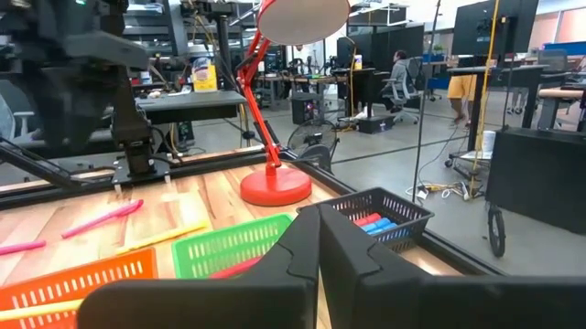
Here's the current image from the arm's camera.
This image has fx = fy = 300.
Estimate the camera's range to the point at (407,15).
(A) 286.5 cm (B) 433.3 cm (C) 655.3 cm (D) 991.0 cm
B
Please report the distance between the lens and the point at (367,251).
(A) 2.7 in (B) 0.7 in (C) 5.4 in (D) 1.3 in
A
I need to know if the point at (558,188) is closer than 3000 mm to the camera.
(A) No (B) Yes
B
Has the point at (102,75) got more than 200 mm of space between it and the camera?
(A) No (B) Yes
B
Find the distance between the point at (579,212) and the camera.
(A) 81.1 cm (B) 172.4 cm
B
